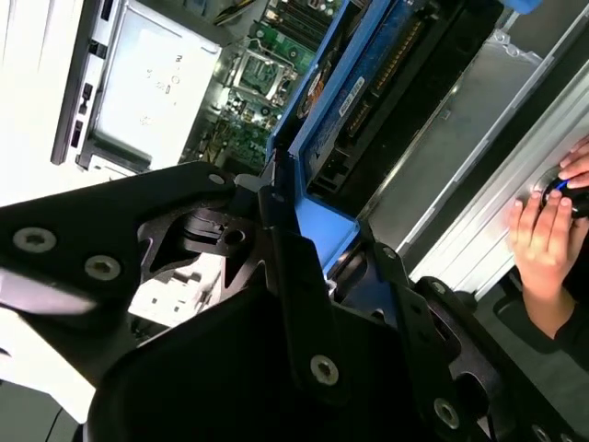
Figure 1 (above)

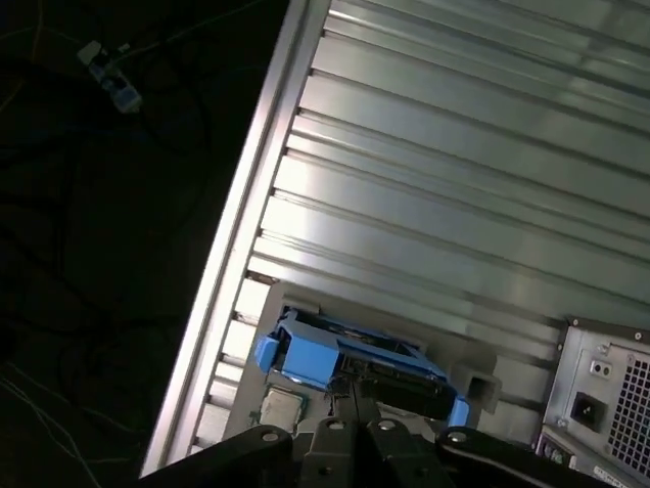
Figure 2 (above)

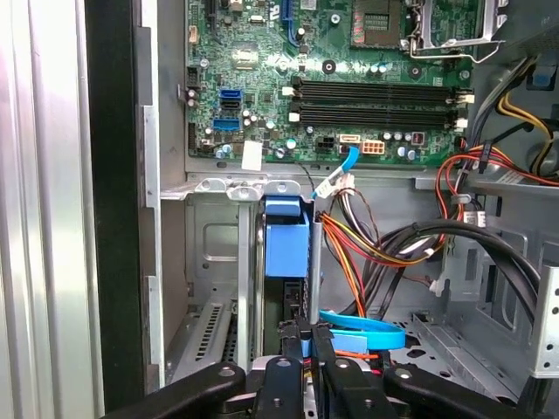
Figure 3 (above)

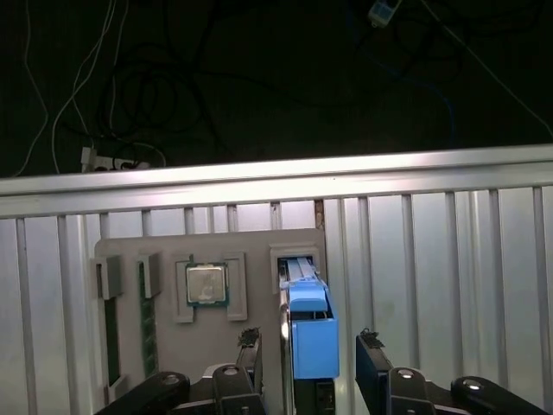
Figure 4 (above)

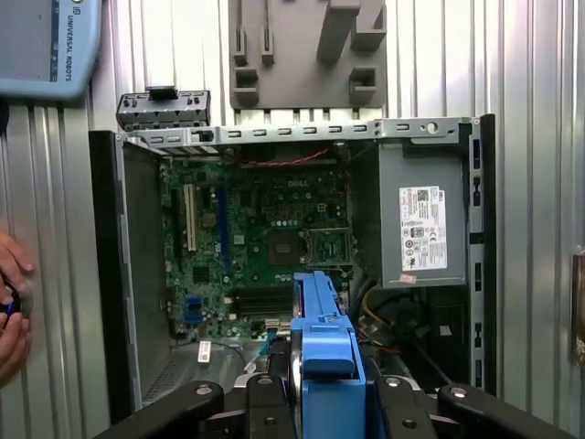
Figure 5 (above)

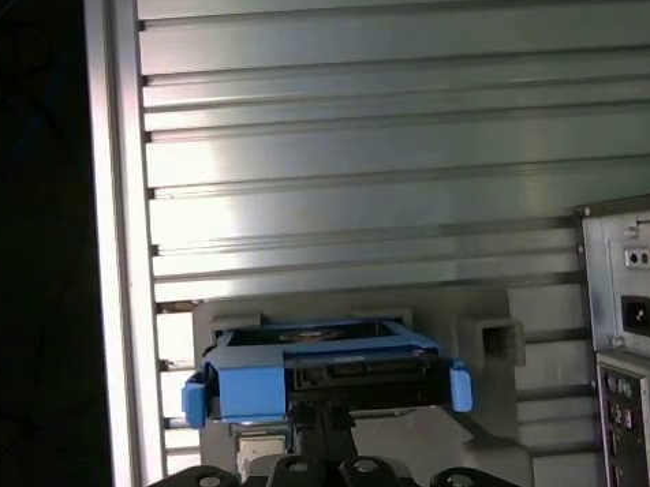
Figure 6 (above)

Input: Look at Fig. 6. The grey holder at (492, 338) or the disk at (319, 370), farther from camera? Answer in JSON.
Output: {"value": "grey holder"}
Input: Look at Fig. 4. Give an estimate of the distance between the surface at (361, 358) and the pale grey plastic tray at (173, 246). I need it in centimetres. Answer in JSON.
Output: {"value_cm": 21.0}
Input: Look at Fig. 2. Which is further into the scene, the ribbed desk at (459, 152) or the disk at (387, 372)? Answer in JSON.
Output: {"value": "ribbed desk"}
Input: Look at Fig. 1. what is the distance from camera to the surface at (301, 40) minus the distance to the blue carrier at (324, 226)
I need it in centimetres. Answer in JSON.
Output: {"value_cm": 28.1}
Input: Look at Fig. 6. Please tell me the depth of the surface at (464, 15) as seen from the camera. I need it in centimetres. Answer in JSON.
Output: {"value_cm": 38.7}
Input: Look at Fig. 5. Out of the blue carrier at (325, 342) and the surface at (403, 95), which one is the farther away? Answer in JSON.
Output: {"value": "surface at (403, 95)"}
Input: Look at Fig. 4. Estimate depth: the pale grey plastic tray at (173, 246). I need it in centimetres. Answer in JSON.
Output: {"value_cm": 30.2}
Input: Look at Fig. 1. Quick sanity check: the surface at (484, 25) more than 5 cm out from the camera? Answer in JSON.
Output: {"value": true}
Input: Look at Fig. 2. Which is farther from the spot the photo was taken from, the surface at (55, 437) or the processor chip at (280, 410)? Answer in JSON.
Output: {"value": "surface at (55, 437)"}
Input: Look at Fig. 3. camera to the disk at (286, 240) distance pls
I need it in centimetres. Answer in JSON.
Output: {"value_cm": 16.9}
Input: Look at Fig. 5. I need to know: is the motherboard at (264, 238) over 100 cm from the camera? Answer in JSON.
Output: {"value": false}
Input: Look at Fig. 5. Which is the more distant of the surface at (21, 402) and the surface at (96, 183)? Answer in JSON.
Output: {"value": "surface at (21, 402)"}
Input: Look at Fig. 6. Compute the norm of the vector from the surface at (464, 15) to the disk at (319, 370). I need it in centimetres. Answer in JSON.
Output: {"value_cm": 28.9}
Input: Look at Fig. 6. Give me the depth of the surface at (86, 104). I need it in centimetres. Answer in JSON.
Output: {"value_cm": 114.8}
